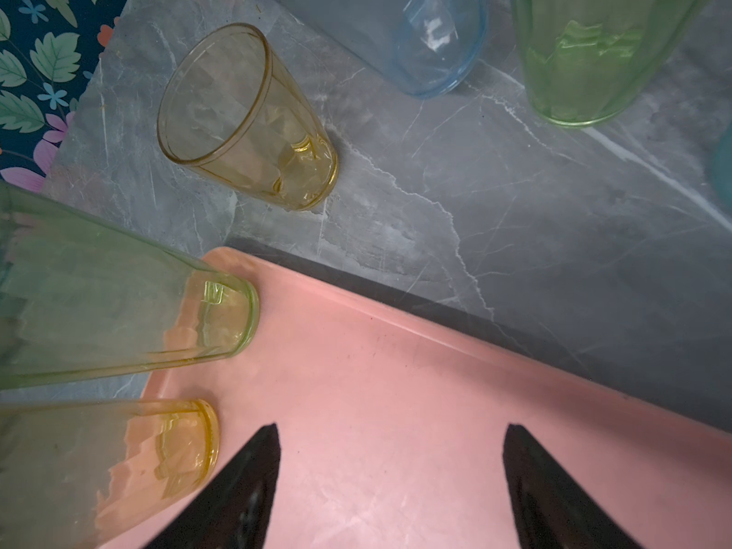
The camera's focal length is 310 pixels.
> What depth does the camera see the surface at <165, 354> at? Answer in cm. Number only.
18.9
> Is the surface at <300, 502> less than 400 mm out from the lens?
yes
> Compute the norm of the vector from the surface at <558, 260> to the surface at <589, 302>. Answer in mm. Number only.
25
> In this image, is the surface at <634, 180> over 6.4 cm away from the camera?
yes
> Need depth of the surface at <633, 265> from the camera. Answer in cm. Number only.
14.9
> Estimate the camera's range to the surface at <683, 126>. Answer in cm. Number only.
15.0
